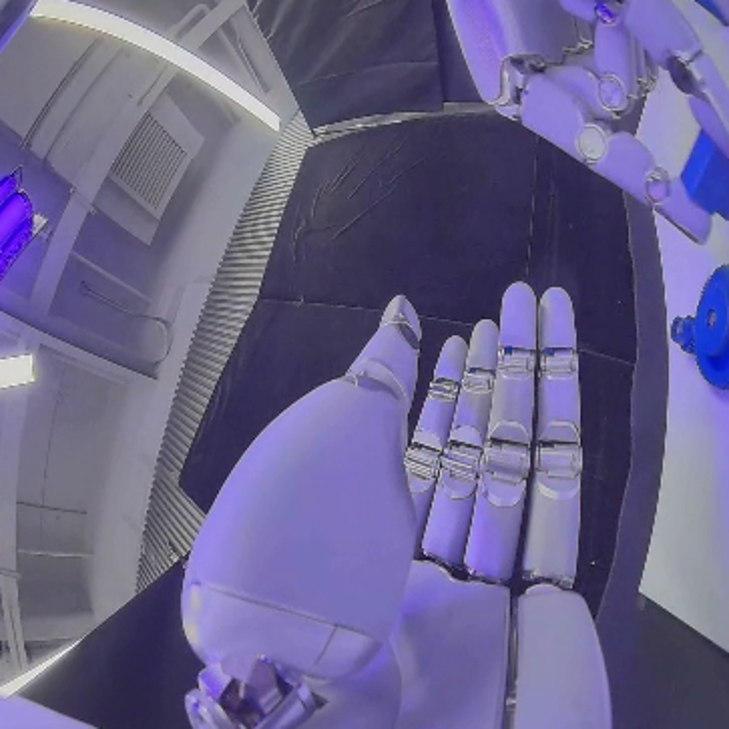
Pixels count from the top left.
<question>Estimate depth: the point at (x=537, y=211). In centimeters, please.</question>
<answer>68.7 cm</answer>
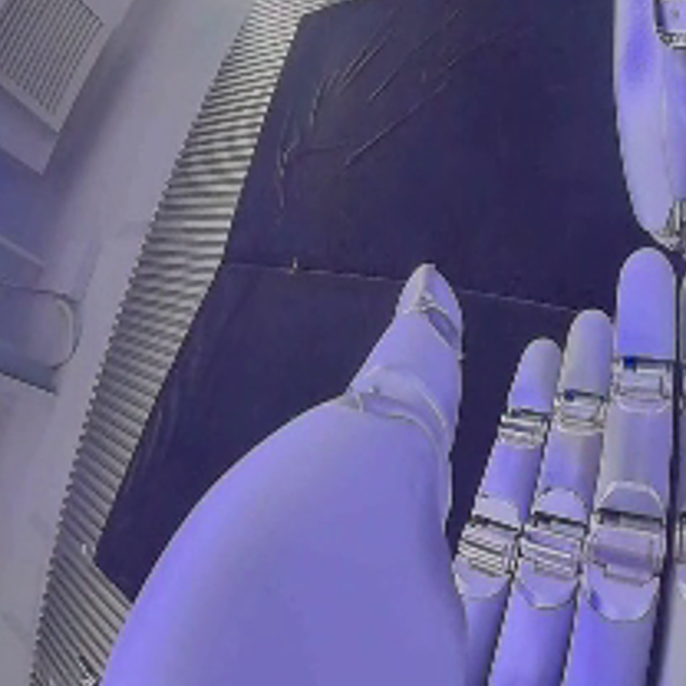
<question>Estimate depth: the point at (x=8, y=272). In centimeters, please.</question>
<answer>171.6 cm</answer>
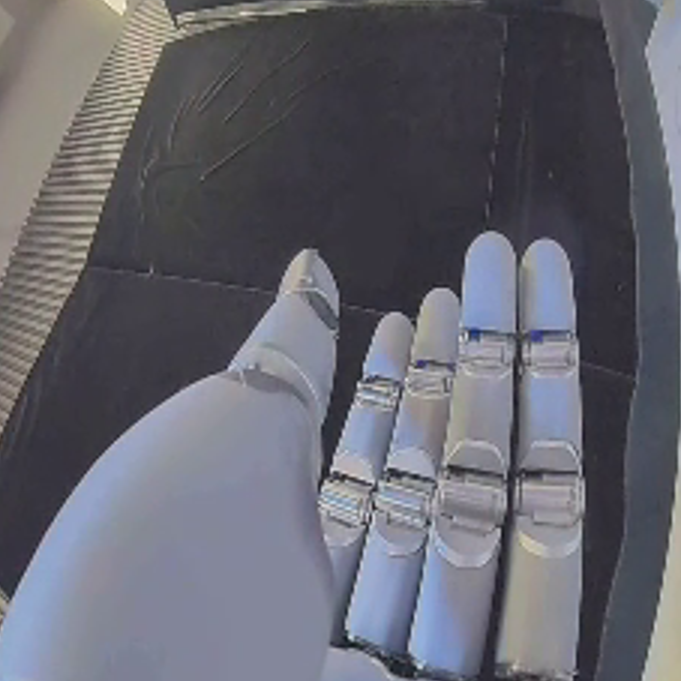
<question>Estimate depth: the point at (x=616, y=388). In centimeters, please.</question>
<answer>63.3 cm</answer>
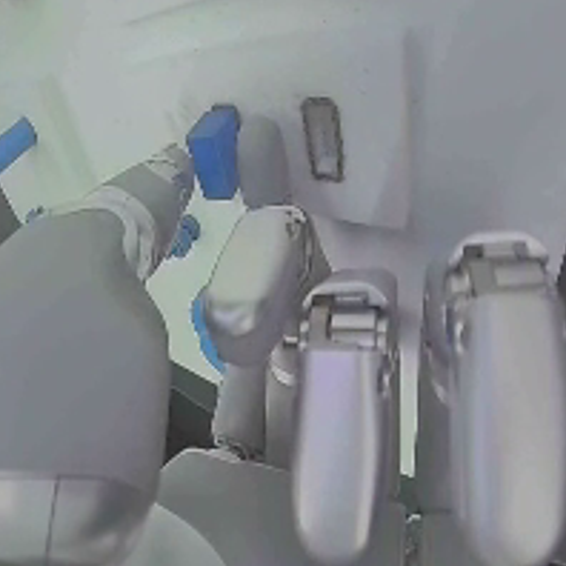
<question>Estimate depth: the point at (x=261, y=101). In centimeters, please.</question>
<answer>11.9 cm</answer>
